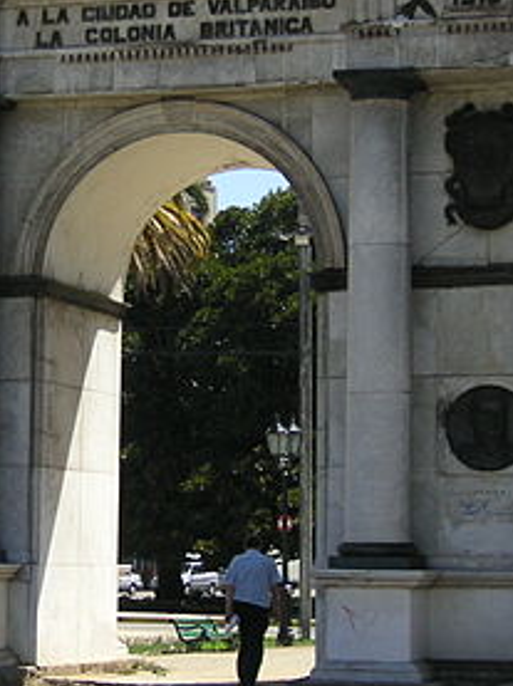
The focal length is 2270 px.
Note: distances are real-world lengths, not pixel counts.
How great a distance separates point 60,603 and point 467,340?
5842 millimetres

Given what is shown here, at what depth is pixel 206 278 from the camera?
59.2 meters

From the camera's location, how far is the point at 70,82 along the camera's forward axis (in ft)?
81.9

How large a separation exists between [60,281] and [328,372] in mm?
3588

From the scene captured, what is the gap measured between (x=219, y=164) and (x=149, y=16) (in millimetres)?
3199

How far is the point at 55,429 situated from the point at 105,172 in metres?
3.04

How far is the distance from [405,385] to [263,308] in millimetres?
34261

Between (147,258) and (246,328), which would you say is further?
(246,328)

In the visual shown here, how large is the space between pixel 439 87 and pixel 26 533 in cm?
666

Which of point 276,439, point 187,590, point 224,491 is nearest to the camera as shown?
point 276,439

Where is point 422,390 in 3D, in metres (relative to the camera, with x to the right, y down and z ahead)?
(1.73, 0.49, 23.86)

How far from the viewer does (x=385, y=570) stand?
2292 centimetres

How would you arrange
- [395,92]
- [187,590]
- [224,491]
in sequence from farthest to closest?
[187,590]
[224,491]
[395,92]

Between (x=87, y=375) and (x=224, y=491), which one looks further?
(x=224, y=491)

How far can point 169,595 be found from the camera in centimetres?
6358

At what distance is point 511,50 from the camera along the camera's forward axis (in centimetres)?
2329

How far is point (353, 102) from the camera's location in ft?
77.8

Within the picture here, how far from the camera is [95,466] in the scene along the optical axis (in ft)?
90.3

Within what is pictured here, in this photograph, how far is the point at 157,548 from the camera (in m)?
59.3

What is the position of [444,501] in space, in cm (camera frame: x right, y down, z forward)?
(194, 164, 2366)

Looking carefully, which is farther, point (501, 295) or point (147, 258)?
point (147, 258)

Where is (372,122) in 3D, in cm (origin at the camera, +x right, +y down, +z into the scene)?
(120, -228, 2353)

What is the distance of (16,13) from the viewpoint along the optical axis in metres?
25.1
